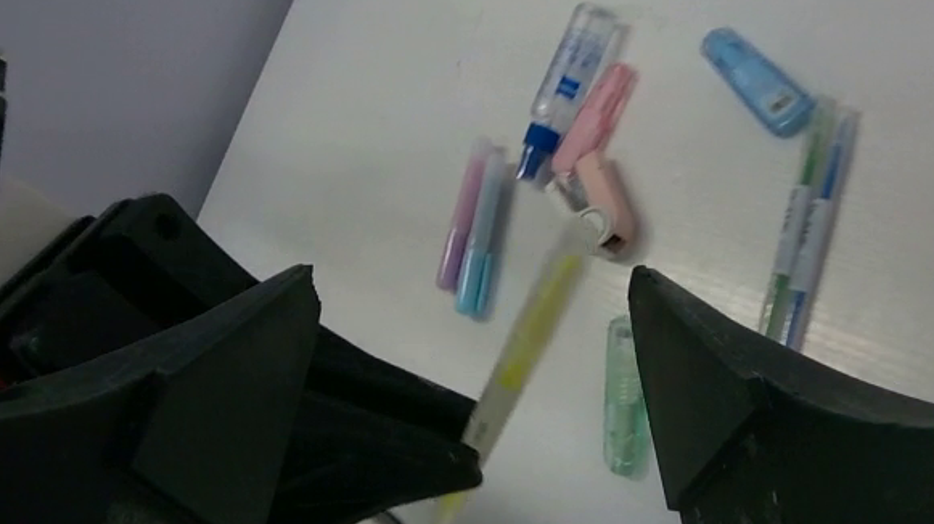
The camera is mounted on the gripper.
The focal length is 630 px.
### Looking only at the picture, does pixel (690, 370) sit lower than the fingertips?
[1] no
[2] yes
[2]

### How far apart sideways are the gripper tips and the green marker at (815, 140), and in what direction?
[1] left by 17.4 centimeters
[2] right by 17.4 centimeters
[2]

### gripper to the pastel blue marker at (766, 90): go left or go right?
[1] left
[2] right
[2]

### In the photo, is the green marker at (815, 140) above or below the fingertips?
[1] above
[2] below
[1]

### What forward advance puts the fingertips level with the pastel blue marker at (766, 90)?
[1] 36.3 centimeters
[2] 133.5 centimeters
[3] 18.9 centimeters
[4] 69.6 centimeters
[3]

